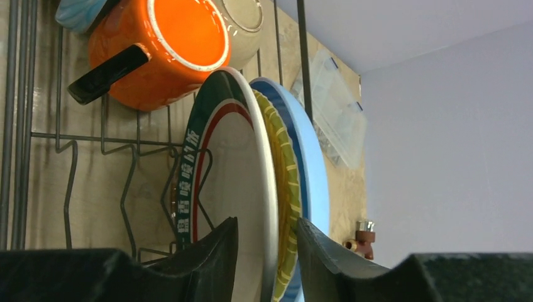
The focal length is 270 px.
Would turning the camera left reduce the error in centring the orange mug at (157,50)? Yes.
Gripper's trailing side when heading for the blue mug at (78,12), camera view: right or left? Right.
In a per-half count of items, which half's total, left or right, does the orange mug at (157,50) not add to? Right.
